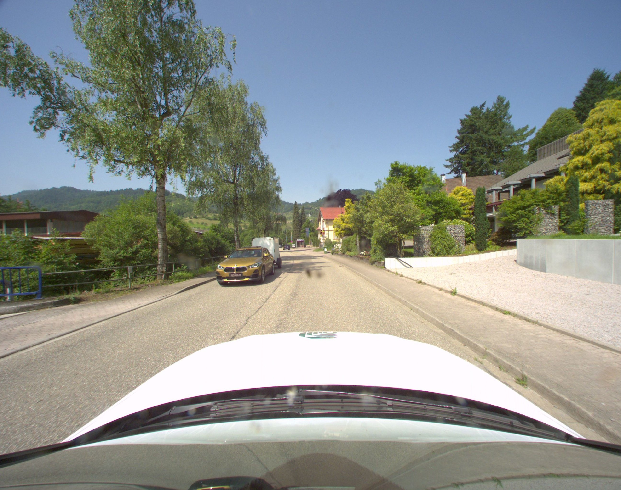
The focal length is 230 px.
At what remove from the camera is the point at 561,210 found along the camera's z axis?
1177 centimetres

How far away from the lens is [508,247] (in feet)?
39.1

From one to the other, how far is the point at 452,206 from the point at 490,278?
49.6ft

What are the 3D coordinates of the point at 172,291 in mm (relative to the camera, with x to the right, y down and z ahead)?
(-5015, 1673, 8169)

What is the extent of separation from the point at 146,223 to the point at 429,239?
2205 centimetres

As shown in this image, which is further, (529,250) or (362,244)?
(362,244)

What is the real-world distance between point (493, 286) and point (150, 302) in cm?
998

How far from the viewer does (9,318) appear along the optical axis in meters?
5.47

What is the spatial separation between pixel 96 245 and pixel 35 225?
5029 centimetres

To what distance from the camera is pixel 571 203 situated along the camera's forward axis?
11.2 metres

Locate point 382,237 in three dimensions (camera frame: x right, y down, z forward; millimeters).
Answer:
(3709, -326, 12706)

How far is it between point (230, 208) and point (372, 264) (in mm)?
13607

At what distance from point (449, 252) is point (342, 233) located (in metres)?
15.1

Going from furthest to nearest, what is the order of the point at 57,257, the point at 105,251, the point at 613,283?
the point at 105,251
the point at 57,257
the point at 613,283

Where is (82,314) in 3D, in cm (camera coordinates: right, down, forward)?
(-575, 173, 575)

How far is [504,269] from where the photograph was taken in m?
9.21

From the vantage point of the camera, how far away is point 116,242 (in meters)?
17.8

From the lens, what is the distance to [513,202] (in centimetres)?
1241

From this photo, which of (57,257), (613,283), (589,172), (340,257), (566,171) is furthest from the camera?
(340,257)

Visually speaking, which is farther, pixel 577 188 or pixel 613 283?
pixel 577 188

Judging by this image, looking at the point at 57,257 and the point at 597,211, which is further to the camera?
the point at 57,257

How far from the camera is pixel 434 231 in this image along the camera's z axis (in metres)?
12.9

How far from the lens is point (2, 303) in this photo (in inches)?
239
